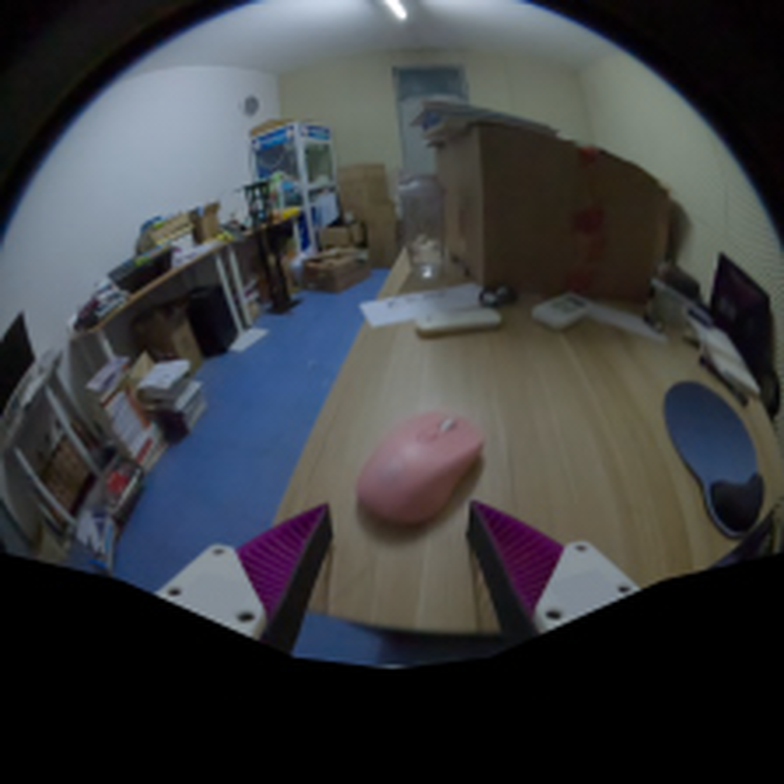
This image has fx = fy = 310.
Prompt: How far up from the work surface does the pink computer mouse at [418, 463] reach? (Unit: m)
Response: In this pose, the height of the pink computer mouse at [418, 463] is 0.034 meters.

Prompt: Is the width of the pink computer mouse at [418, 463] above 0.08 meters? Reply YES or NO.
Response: NO

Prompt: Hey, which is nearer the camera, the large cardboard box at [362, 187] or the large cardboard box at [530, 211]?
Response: In this photo, of the large cardboard box at [362, 187] and the large cardboard box at [530, 211], the one closer to the camera is the large cardboard box at [530, 211].

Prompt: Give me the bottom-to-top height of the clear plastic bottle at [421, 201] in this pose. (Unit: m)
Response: The clear plastic bottle at [421, 201] rises 0.201 meters from the work surface.

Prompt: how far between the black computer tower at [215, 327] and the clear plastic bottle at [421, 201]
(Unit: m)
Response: As the crow flies, the black computer tower at [215, 327] to the clear plastic bottle at [421, 201] is 1.857 meters.

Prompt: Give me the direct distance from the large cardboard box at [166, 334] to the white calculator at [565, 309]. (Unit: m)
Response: Between the large cardboard box at [166, 334] and the white calculator at [565, 309], the distance is 2.046 meters.

